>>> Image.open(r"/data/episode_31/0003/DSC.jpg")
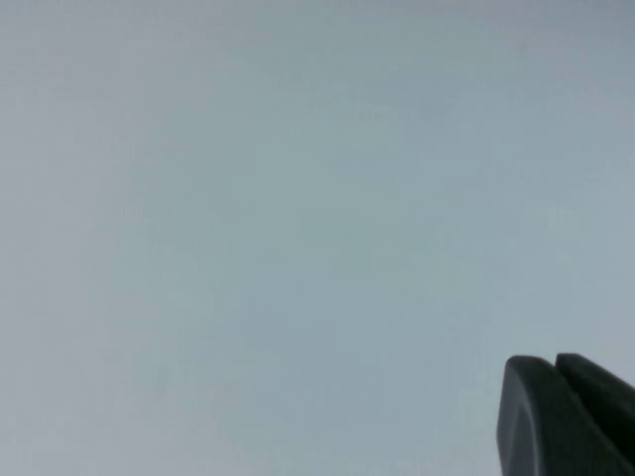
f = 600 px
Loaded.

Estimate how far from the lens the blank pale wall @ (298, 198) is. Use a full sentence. From the viewpoint of this photo, the blank pale wall @ (298, 198) is 411 millimeters away.
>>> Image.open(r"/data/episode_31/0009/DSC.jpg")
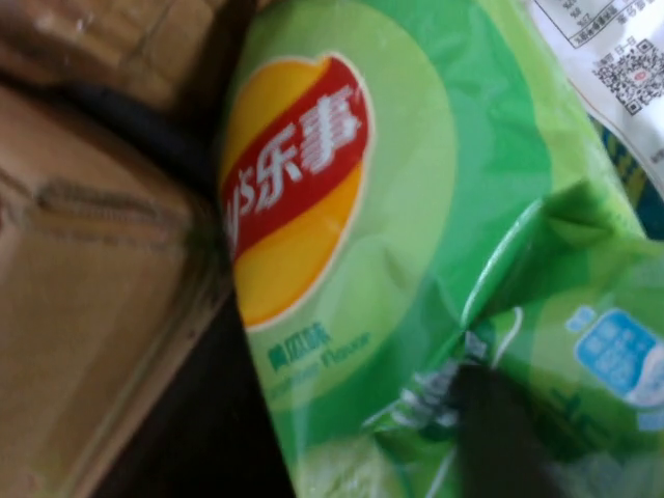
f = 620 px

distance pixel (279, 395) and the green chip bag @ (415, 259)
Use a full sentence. The real-world distance between pixel (279, 395) and the green chip bag @ (415, 259) is approximately 39 millimeters.
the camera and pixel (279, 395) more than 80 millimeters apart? Yes.
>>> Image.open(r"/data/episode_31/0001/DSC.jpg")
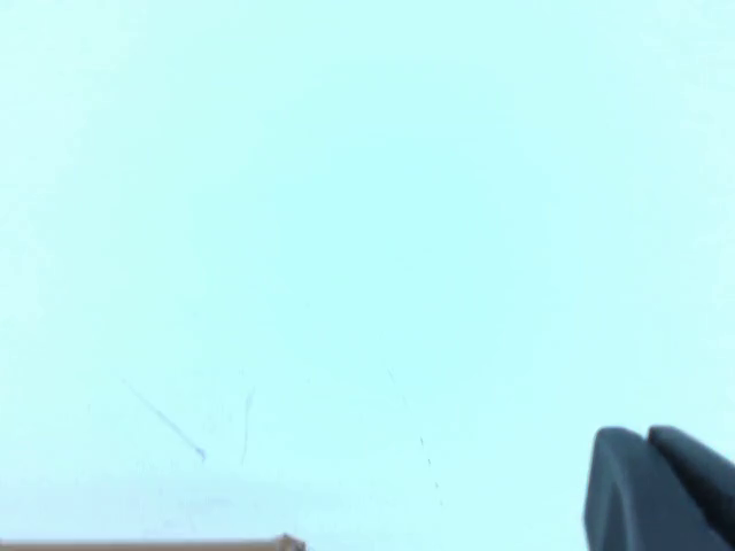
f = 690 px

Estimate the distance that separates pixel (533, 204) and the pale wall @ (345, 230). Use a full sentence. The straight-line distance between pixel (533, 204) and the pale wall @ (345, 230) is 169 millimeters.
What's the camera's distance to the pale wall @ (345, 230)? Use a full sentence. The pale wall @ (345, 230) lies at roughly 621 millimeters from the camera.
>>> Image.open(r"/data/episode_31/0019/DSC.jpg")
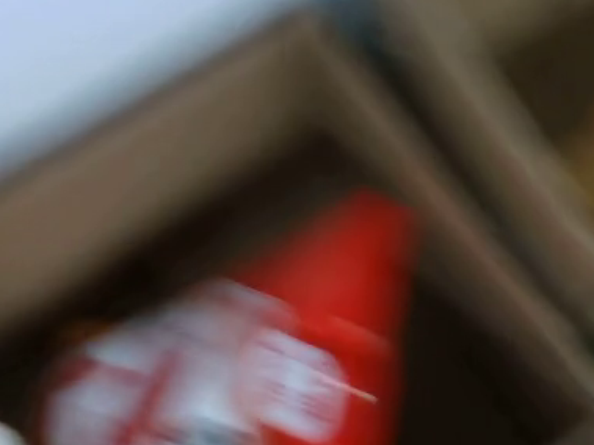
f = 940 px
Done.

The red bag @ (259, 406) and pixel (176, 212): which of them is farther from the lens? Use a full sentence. Of the red bag @ (259, 406) and pixel (176, 212), the one with the larger depth is pixel (176, 212).
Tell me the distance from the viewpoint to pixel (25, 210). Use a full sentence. The range from the camera to pixel (25, 210) is 381 millimeters.
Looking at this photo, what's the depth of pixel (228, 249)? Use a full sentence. From the lens, pixel (228, 249) is about 458 millimeters away.
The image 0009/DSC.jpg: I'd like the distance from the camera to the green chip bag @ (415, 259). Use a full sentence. The depth of the green chip bag @ (415, 259) is 119 millimeters.
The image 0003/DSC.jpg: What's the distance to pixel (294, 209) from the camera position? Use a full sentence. The z-distance from the camera to pixel (294, 209) is 411 millimeters.
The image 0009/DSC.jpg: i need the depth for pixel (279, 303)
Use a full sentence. The distance from the camera to pixel (279, 303) is 131 millimeters.
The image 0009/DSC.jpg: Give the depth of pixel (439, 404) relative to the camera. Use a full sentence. Relative to the camera, pixel (439, 404) sits at a depth of 116 millimeters.
